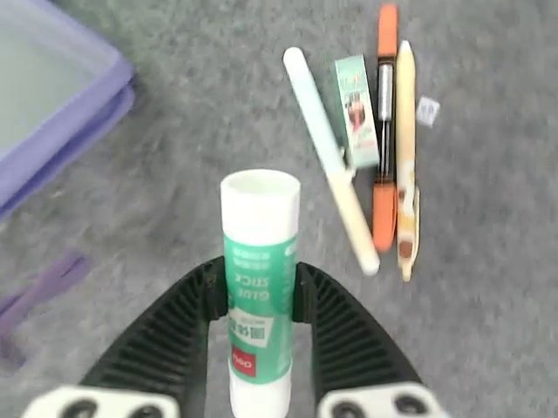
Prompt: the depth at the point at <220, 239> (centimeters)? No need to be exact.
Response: about 24 centimeters

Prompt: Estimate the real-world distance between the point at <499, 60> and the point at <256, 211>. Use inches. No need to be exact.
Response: about 8 inches

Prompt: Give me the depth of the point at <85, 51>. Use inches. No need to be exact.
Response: about 8 inches

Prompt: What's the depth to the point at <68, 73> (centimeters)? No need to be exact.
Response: about 21 centimeters

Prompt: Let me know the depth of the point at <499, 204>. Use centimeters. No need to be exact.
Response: about 26 centimeters

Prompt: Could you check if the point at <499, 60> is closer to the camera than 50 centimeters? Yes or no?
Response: yes

